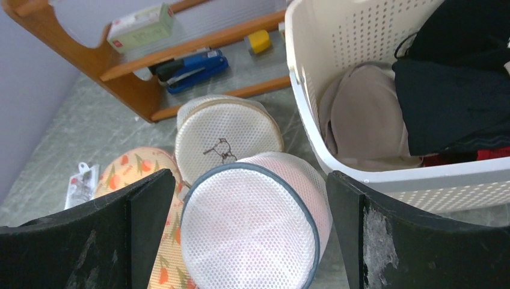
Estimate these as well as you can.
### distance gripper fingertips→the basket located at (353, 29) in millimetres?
313

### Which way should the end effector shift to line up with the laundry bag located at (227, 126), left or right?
left

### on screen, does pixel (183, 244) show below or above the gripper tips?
below

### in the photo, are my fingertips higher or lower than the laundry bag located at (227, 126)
lower

